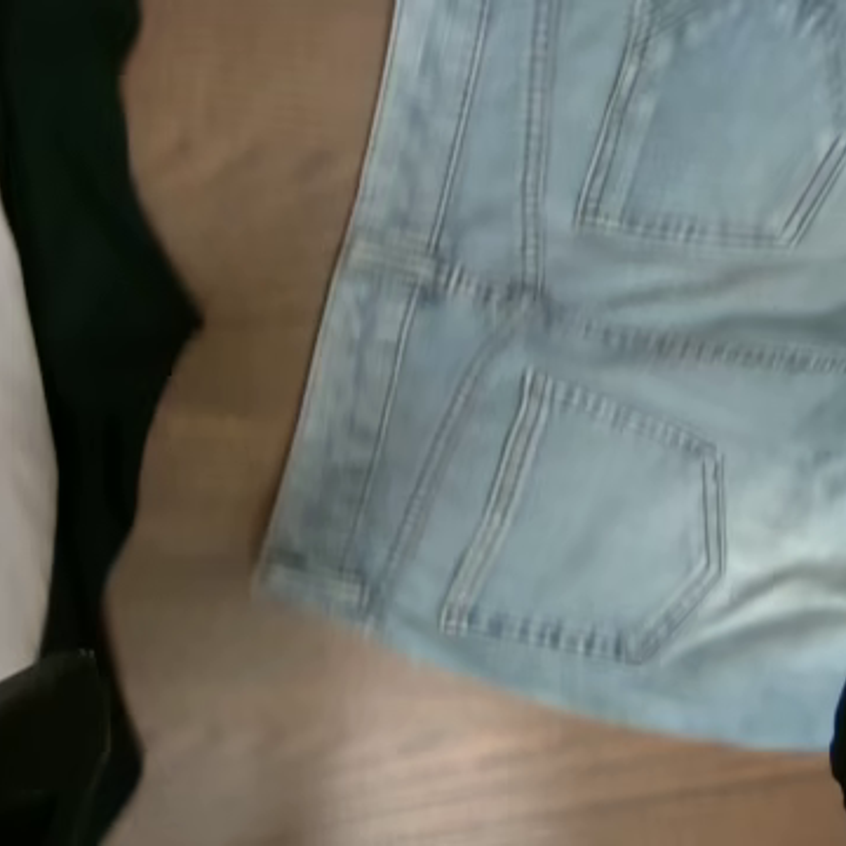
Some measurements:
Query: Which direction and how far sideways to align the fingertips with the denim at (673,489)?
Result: right by 101 millimetres
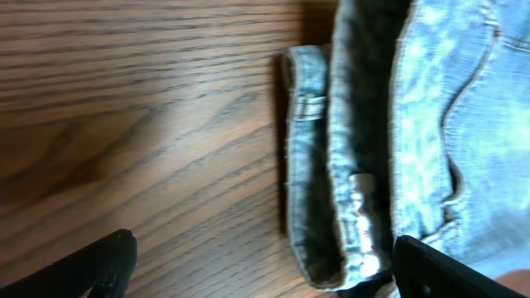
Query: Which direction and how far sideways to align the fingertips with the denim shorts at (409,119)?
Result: right by 65 millimetres
